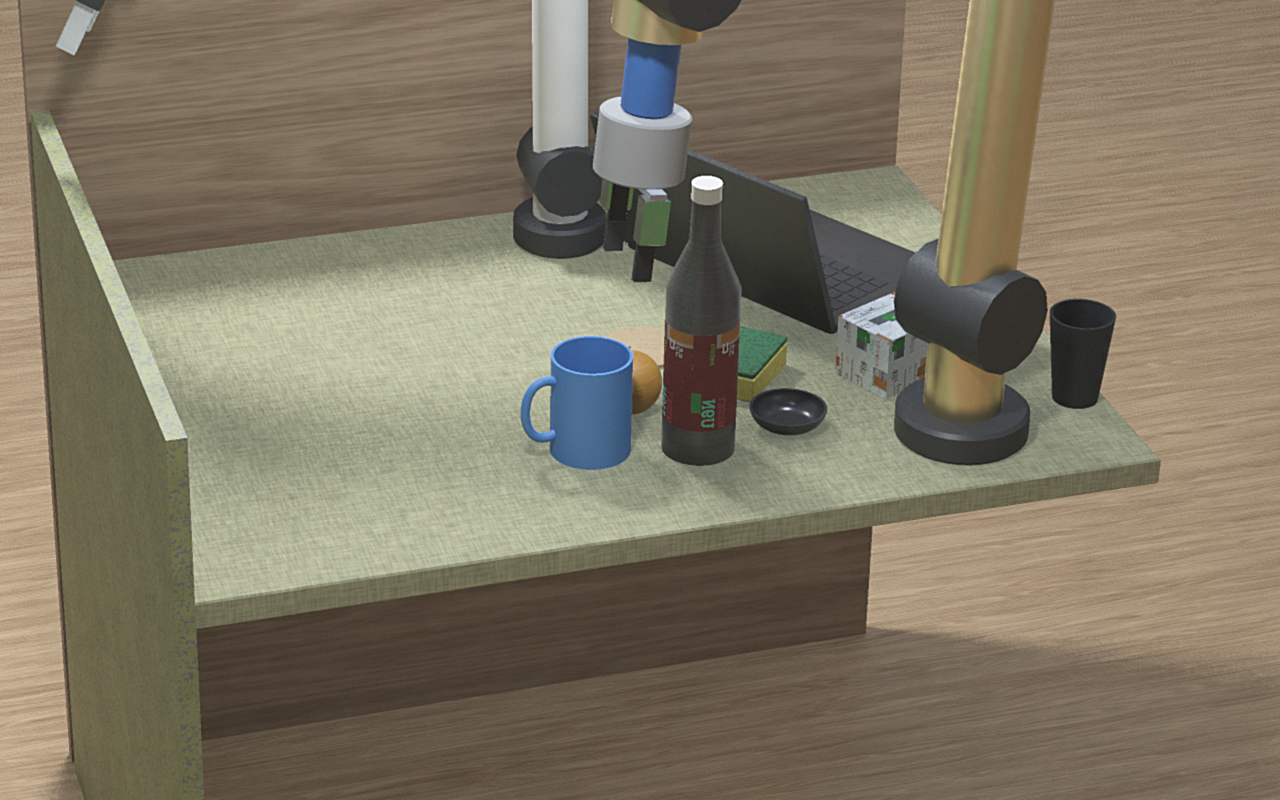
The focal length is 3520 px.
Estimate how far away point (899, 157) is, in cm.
587.2
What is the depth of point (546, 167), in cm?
393.3
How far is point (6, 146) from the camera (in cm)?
583.3
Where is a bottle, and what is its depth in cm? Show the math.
Position in the image: (701, 340)
Endpoints: (665, 319), (739, 322)
Apparent size = √((739 − 665)² + (322 − 319)²) = 74 px
Physical size ≈ 7.4 cm
Depth = focal length × physical size / apparent size = 3520 × 7.4 / 74 = 352.0 cm
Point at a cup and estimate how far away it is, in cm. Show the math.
Position in the image: (1079, 350)
Endpoints: (1082, 299), (1082, 408)
Apparent size = 408 − 299 = 109 px
Physical size ≈ 11.5 cm
Depth = focal length × physical size / apparent size = 3520 × 11.5 / 109 = 371.4 cm
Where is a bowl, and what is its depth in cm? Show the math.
Position in the image: (788, 411)
Endpoints: (750, 412), (826, 412)
Apparent size = 826 − 750 = 76 px
Physical size ≈ 7.9 cm
Depth = focal length × physical size / apparent size = 3520 × 7.9 / 76 = 365.9 cm
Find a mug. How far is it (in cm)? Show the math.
Position in the image: (586, 403)
Endpoints: (574, 467), (577, 337)
Apparent size = √((577 − 574)² + (467 − 337)²) = 130 px
Physical size ≈ 13.4 cm
Depth = focal length × physical size / apparent size = 3520 × 13.4 / 130 = 362.8 cm
